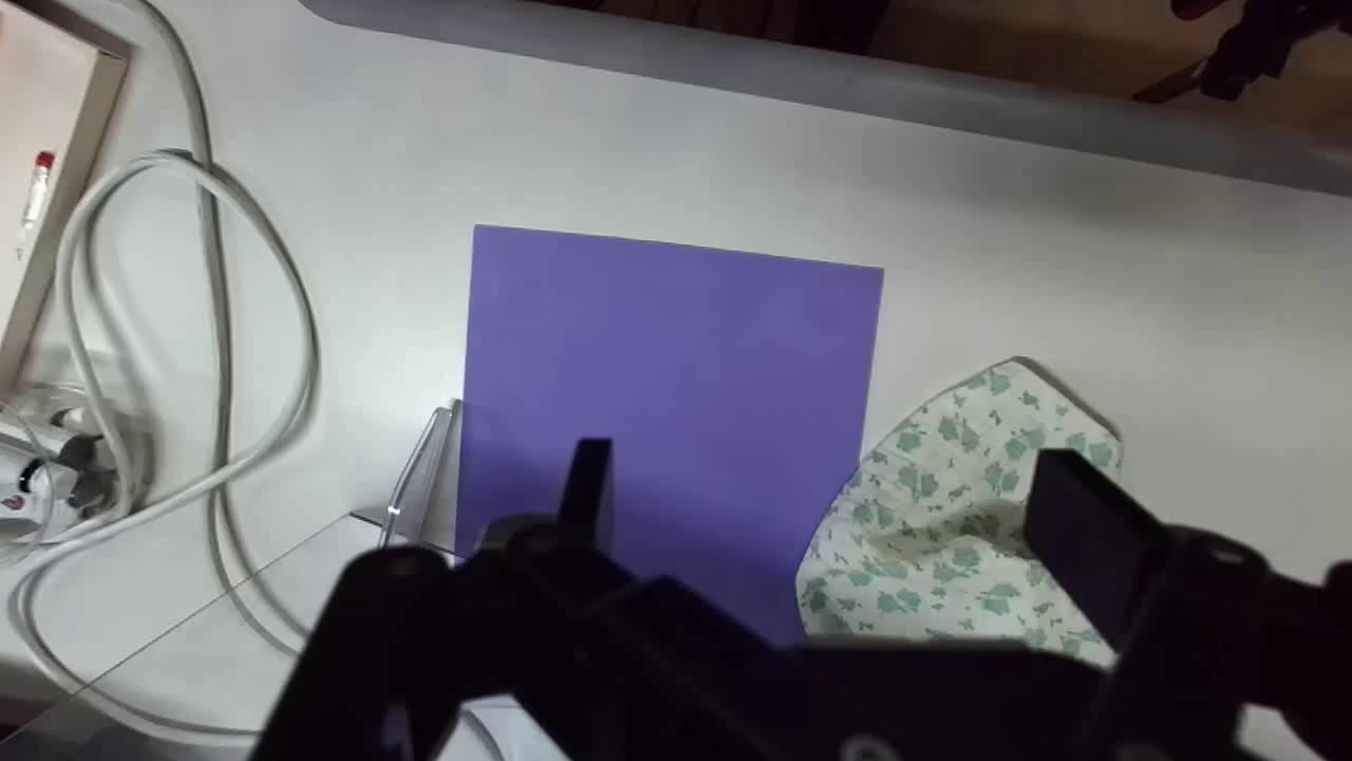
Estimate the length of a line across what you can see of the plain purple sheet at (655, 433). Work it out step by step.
Real size ≈ 25.4 cm
Opposite edges: (463, 411), (858, 458)
Apparent size = √((858 − 463)² + (458 − 411)²) = 398 px
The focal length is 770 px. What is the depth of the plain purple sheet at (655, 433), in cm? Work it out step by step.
Depth = focal length × real size ÷ apparent size = 770 × 25.4 ÷ 398 = 49.1 cm
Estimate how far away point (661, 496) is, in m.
0.499
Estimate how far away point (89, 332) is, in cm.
51.7
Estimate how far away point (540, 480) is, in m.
0.505
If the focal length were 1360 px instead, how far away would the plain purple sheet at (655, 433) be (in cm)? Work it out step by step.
Depth = focal length × real size ÷ apparent size = 1360 × 25.4 ÷ 398 = 86.8 cm
